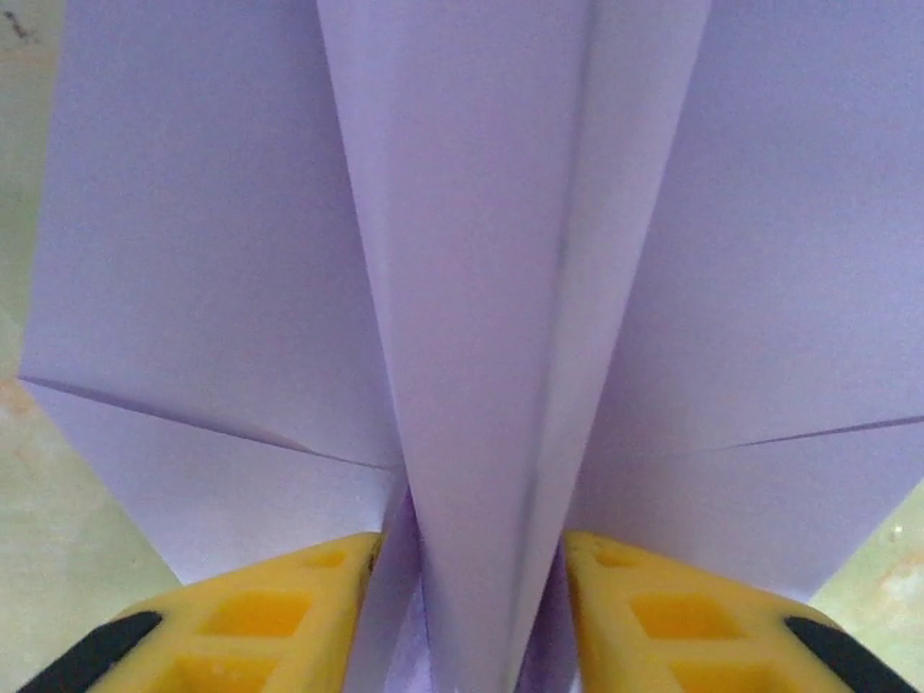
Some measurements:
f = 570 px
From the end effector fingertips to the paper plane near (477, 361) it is 3.7 centimeters.
